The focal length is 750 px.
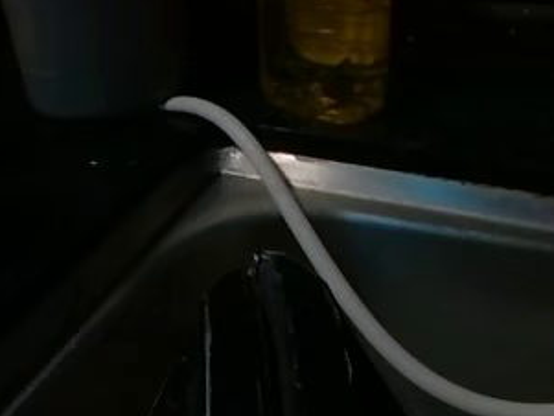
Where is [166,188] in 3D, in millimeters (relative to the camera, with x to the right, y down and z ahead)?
(-62, -11, 415)

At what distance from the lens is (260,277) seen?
3.80 inches

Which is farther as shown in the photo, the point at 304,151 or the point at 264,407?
the point at 304,151

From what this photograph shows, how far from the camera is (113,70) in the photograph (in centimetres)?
43.5

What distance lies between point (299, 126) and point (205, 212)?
78 mm

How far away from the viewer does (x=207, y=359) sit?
0.082 m

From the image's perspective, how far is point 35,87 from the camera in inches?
17.80

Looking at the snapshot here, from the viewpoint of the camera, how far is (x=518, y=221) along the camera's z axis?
40.4cm

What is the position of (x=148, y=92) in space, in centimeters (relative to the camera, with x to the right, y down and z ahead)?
(-7.9, -7.1, 45.0)

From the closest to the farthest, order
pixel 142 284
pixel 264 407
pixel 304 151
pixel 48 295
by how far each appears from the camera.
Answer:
pixel 264 407, pixel 48 295, pixel 142 284, pixel 304 151

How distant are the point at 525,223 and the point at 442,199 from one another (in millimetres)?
43

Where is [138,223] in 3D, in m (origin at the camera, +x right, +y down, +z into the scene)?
(-0.074, 0.008, 0.392)

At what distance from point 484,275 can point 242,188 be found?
141 mm

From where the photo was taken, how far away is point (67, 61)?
430mm

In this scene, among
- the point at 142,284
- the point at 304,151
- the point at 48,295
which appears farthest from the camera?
the point at 304,151

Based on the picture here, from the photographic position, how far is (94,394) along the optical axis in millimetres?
348

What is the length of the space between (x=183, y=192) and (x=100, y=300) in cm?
9.3

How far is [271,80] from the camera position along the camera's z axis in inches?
18.30

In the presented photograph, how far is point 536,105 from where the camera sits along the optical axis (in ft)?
1.460

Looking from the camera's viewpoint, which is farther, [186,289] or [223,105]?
[223,105]

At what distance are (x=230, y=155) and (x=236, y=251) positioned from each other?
6.5 cm

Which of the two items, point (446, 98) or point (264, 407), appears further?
point (446, 98)

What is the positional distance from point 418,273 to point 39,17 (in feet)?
0.856
